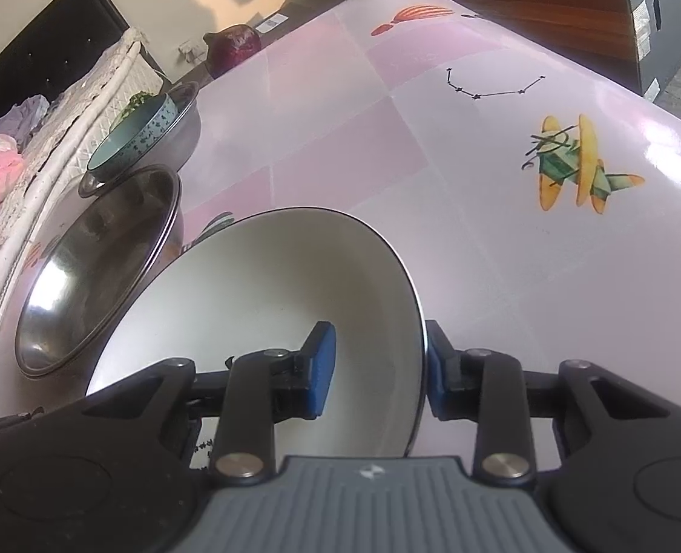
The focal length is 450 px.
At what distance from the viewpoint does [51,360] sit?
301mm

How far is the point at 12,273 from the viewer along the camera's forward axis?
63.3cm

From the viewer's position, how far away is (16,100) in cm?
159.9

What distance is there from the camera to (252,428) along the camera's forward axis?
0.228 ft

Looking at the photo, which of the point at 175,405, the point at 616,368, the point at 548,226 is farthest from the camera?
the point at 548,226

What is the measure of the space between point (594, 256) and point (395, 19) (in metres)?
0.35

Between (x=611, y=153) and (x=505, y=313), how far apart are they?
9.6 centimetres

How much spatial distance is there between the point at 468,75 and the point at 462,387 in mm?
245

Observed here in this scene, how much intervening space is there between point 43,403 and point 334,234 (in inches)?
11.27

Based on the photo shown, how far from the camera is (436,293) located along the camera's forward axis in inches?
7.35

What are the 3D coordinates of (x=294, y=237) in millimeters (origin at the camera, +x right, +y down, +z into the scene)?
(-20, -17, 193)

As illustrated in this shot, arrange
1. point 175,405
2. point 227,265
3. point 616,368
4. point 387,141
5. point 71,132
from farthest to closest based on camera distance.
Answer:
1. point 71,132
2. point 387,141
3. point 227,265
4. point 616,368
5. point 175,405

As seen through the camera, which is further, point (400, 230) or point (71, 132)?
point (71, 132)

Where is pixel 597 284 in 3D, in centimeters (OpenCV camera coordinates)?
(9.6, 0.5, 15.1)

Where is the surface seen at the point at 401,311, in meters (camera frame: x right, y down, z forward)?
(0.019, 0.011, 0.145)

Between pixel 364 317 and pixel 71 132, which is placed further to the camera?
pixel 71 132

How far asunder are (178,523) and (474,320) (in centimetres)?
14.3

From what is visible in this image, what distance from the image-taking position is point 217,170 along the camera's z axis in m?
0.37

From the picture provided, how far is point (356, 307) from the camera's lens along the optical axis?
0.17 metres

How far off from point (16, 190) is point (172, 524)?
3.061 feet

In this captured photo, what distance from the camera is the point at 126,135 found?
0.44 meters

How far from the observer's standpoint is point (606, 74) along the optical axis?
769 millimetres

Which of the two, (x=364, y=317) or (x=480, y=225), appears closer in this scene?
(x=364, y=317)
